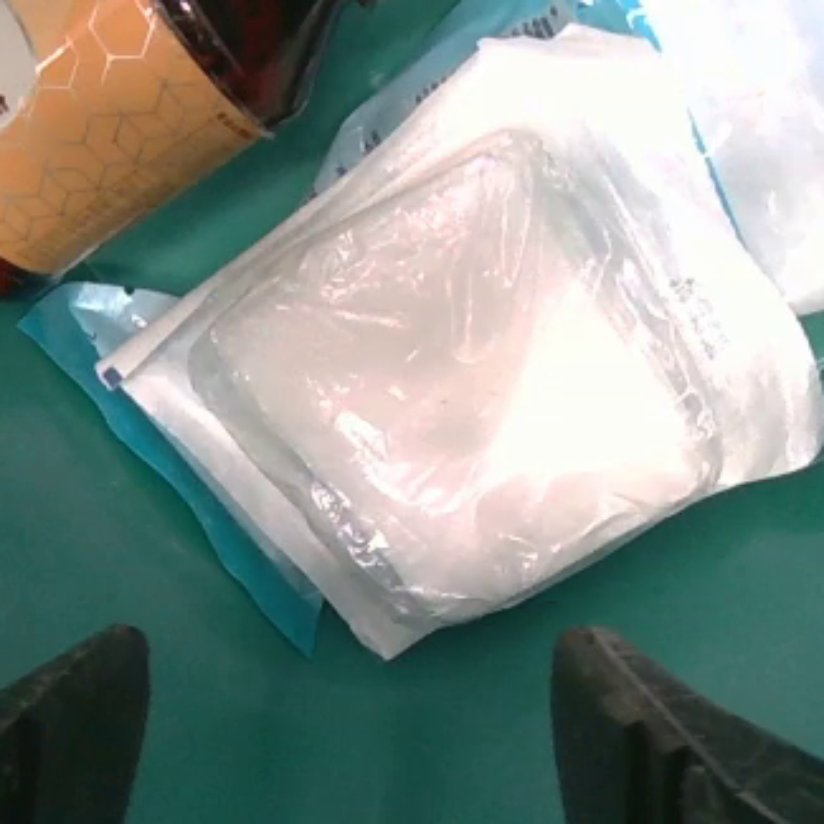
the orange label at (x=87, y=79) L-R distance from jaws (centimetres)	left 3.7
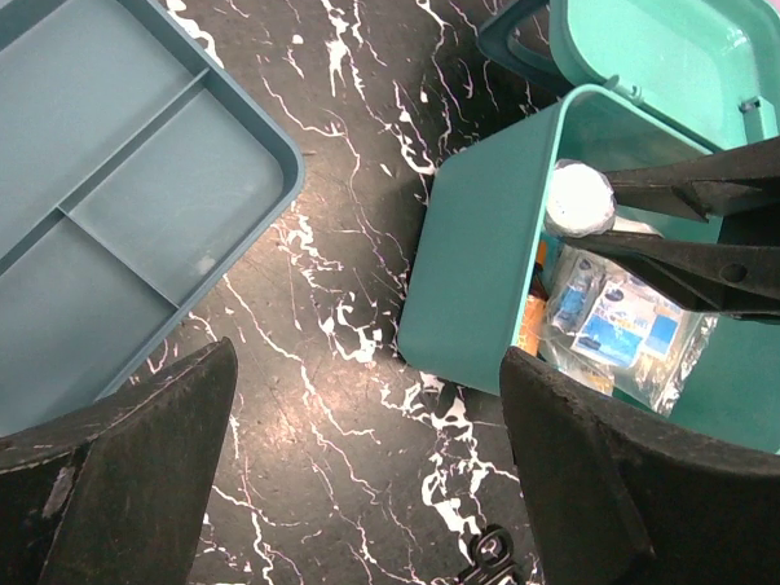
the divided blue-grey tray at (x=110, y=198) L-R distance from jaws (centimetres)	left 13.6
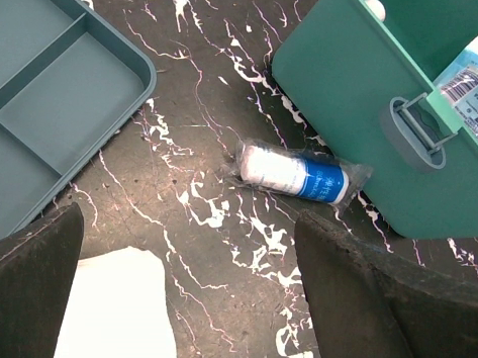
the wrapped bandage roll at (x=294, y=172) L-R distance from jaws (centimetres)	right 8.0
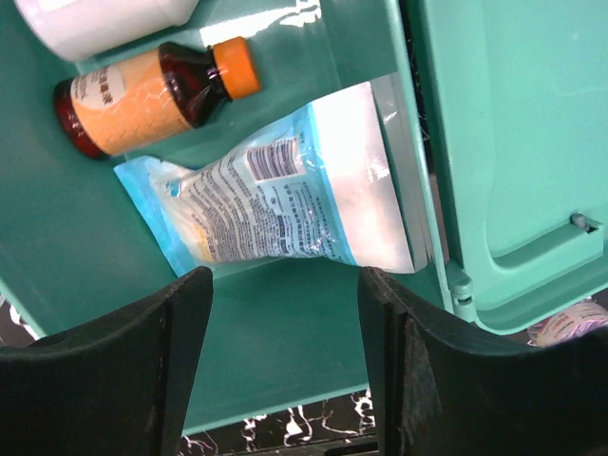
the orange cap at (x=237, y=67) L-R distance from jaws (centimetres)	left 2.4
